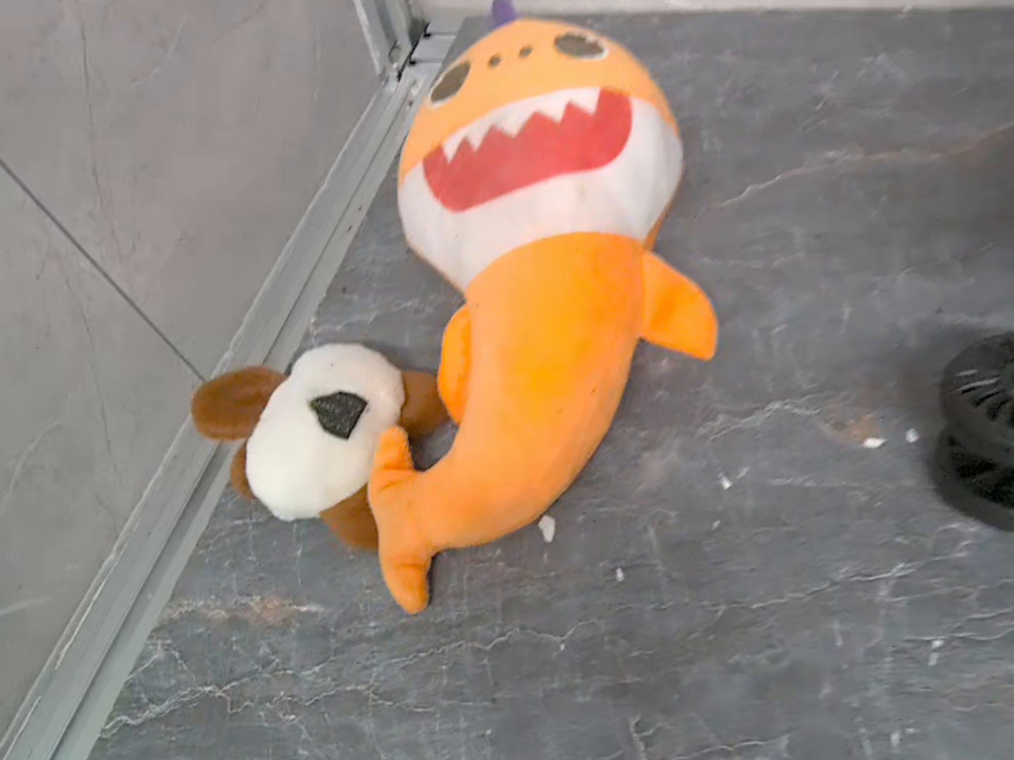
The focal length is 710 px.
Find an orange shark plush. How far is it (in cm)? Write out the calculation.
Location: (540, 161)
Edge pixels: (532, 521), (578, 28)
Span in pixels = sqrt((578 - 532)^2 + (521 - 28)^2) = 495 px
Actual span: about 18.0 cm
Depth = focal length * actual span / span in pixels = 710 * 18.0 / 495 = 25.8 cm
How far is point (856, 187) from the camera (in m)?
0.336
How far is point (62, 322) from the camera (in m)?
0.321
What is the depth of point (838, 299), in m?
0.306
